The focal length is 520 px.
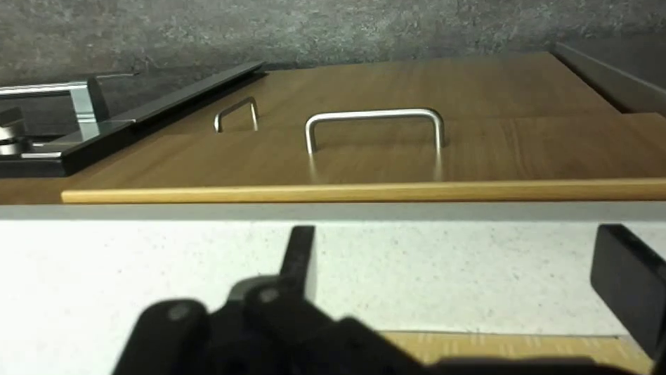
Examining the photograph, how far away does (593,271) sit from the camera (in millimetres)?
160

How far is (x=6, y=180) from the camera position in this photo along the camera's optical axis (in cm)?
52.1

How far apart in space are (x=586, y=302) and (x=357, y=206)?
144mm

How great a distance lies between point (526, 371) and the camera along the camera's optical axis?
0.093 meters

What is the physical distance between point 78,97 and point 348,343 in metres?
0.652

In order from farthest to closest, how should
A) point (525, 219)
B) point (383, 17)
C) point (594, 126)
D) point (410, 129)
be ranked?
point (383, 17) > point (410, 129) > point (594, 126) > point (525, 219)

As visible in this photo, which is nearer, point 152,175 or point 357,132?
point 152,175

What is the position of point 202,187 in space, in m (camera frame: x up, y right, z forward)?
(0.000, -0.091, 0.365)

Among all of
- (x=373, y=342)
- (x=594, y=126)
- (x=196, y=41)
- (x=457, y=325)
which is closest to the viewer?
(x=373, y=342)

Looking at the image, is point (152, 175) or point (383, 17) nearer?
point (152, 175)

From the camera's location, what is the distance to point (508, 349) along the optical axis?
279 mm

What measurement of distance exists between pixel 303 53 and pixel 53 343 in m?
0.870

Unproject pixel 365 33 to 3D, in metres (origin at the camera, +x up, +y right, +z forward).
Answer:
(0.331, 0.071, 1.099)

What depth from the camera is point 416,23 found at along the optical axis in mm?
1067

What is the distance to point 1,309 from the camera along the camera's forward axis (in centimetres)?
39.3

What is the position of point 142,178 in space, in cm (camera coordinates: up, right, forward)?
(0.7, -14.7, 40.4)

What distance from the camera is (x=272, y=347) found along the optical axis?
109mm

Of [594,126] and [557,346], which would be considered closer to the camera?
[557,346]

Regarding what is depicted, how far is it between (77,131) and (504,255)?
0.514m

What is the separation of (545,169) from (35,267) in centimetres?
35.2

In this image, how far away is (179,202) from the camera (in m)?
0.372

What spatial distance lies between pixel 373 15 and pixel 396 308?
0.880 m

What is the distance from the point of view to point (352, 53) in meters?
1.122
